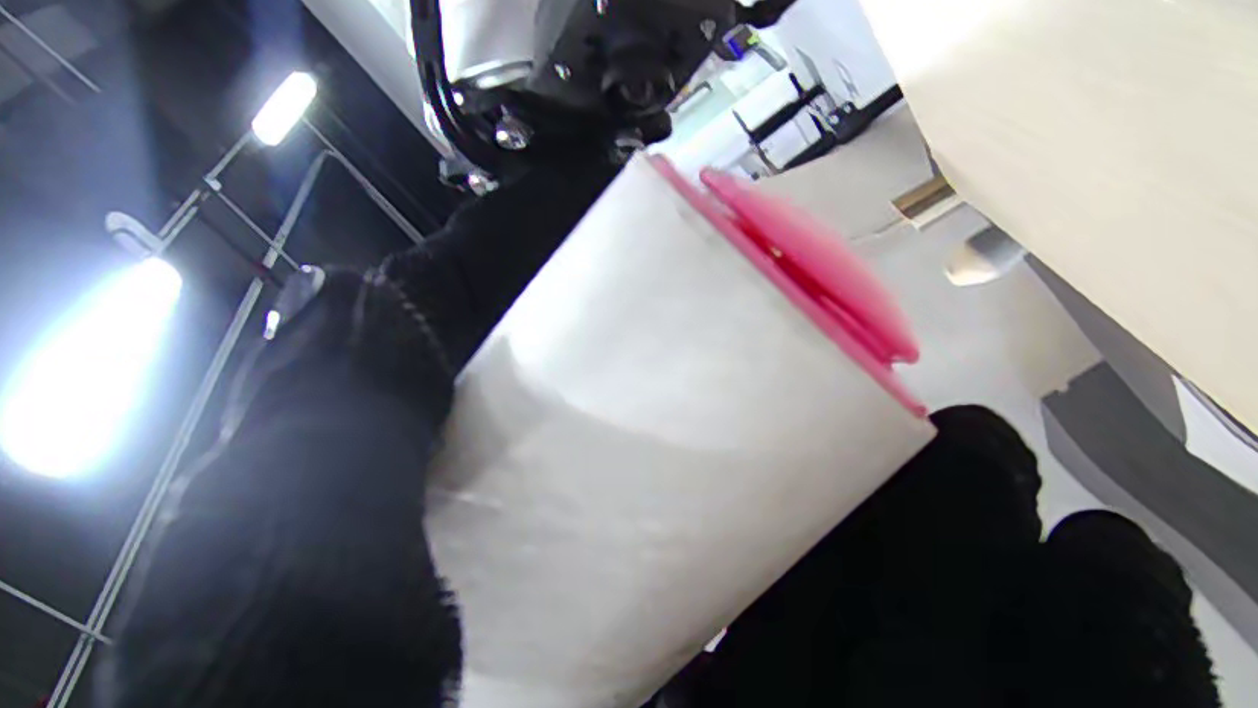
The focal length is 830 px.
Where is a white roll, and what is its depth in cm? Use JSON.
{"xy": [670, 431], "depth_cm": 8.4}
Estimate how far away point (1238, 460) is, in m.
0.629
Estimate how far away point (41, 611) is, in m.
2.576
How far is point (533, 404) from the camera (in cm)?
8.7
